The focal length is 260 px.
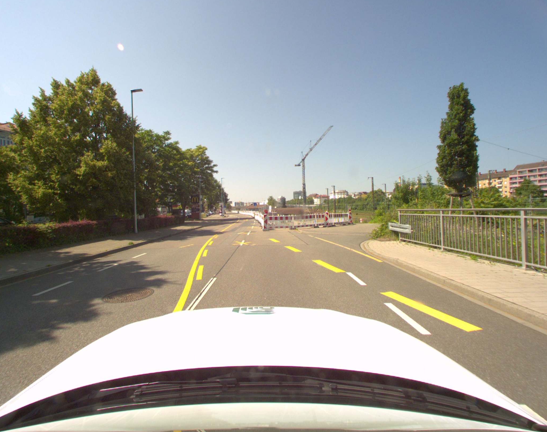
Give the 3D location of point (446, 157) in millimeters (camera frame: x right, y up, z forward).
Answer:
(6644, 2270, 10700)

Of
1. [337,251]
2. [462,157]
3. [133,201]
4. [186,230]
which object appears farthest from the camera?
[186,230]

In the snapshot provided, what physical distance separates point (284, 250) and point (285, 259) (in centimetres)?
169

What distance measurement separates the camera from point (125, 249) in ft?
35.2

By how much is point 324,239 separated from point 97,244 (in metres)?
10.8

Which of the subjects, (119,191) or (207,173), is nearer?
(119,191)

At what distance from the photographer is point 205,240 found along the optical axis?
13605 millimetres

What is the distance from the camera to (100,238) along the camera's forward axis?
1394 cm

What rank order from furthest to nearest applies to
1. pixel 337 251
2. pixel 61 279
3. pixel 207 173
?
pixel 207 173 > pixel 337 251 > pixel 61 279

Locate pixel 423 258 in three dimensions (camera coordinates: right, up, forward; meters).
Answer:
(3.92, -1.10, 7.31)

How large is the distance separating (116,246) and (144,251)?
2.28 meters

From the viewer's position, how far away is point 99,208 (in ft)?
48.1

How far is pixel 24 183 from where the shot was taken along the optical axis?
42.0 ft

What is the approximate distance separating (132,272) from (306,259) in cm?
478

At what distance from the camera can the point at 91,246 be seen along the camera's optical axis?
11209 millimetres

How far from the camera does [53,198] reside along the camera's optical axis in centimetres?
1459

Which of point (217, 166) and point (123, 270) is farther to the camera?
point (217, 166)

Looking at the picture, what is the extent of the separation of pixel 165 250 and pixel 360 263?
24.5ft

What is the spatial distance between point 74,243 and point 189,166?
32134 millimetres

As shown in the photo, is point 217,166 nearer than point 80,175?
No

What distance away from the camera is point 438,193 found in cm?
2252

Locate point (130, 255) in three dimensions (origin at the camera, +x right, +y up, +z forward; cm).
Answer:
(-551, -148, 945)

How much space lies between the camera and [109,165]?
46.8 feet
